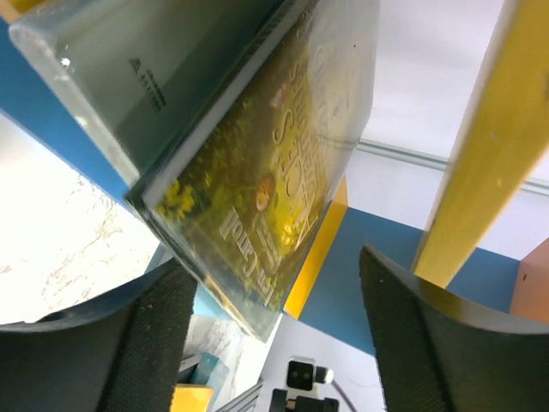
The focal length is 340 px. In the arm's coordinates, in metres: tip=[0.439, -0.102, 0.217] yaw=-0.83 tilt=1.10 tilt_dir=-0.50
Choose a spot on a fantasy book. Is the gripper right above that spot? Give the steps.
Fantasy book: pixel (237, 199)
Spot straight below the gripper: (15, 157)
Offset right in the picture ≈ -0.012 m, after correcting for the viewing angle (in raw pixels, the point is right of the landing spot)
Offset up in the picture ≈ 0.030 m, after correcting for the viewing angle (in raw pixels, the point is below the landing spot)
Picture right, in the arm's axes = (cos(yaw), sin(yaw)) = (cos(-0.83), sin(-0.83)) = (0.675, -0.738)
Picture up, in the arm's axes = (-sin(yaw), cos(yaw)) = (0.738, 0.675)
Move = offset right * picture right + offset up * picture up = -0.012 * (0.675, -0.738) + 0.030 * (0.738, 0.675) = (0.014, 0.029) m
New position = tip + move = (0.439, -0.102) + (0.014, 0.029) = (0.453, -0.073) m
Distance to move = sqrt(0.014^2 + 0.029^2) = 0.032 m
Lined up (within 0.02 m)? 0.032 >= 0.02, so no
